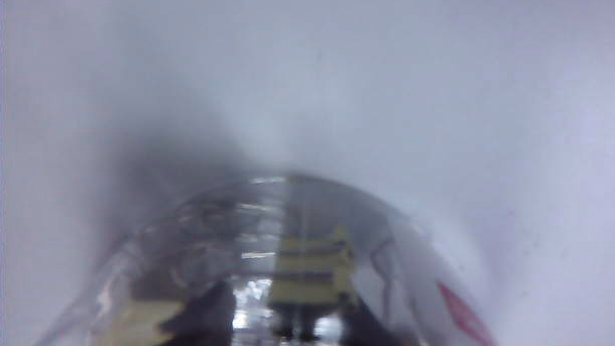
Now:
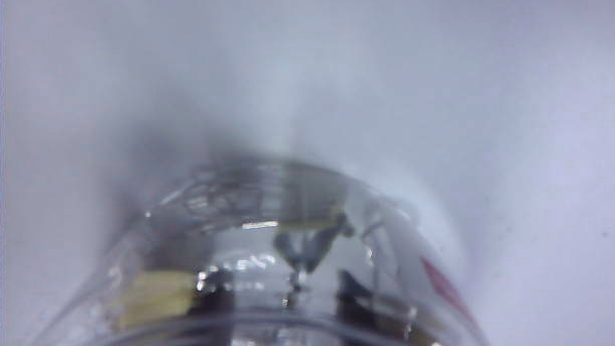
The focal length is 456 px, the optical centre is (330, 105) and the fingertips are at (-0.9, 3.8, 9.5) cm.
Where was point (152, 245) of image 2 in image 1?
[142, 270]
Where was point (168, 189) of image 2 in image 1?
[160, 208]
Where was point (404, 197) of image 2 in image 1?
[418, 211]
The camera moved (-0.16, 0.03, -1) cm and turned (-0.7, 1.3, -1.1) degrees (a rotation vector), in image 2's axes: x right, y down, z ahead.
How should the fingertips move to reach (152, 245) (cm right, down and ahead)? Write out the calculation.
Same point in image 1: (142, 270)
Lens distortion: small
Without the rotation = (142, 270) rotated by (0.7, -1.3, 1.1) degrees = (128, 262)
Disparity in x = 128 − 152 = -24 px
Pixels from centre = 128 − 330 = -202 px
Depth = (focal length × move right − pixels from centre × move ahead) ÷ disparity = (456 × (-0.16) − (-202) × (-1)) ÷ (-24) = (-72.96 − 202) ÷ (-24) = -274.96 ÷ (-24) = 11.5 cm
Right of the camera = (x − centre x) × depth ÷ focal length = (152 − 330) × 11.5 ÷ 456 = -4.5 cm
Down from the camera = (y − centre y) × depth ÷ focal length = (245 − 105) × 11.5 ÷ 456 = 3.5 cm
From the fingertips = (right, down, depth) − fingertips = (-4.5, 3.5, 11.5) − (-0.9, 3.8, 9.5) = (-3.6, -0.3, 2.0) cm
Between the fingers? no
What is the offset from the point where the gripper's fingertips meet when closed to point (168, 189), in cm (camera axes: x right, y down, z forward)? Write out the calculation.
Same point in image 1: (160, 208)
Lens distortion: small
Without the rotation = (160, 208) rotated by (0.7, -1.3, 1.1) degrees = (147, 200)
Disparity in x = 147 − 168 = -21 px
Pixels from centre = 147 − 330 = -183 px
Depth = (focal length × move right − pixels from centre × move ahead) ÷ disparity = (456 × (-0.16) − (-183) × (-1)) ÷ (-21) = (-72.96 − 183) ÷ (-21) = -255.96 ÷ (-21) = 12.2 cm
Right of the camera = (x − centre x) × depth ÷ focal length = (168 − 330) × 12.2 ÷ 456 = -4.3 cm
Down from the camera = (y − centre y) × depth ÷ focal length = (189 − 105) × 12.2 ÷ 456 = 2.2 cm
From the fingertips = (right, down, depth) − fingertips = (-4.3, 2.2, 12.2) − (-0.9, 3.8, 9.5) = (-3.4, -1.6, 2.7) cm
Between the fingers? no
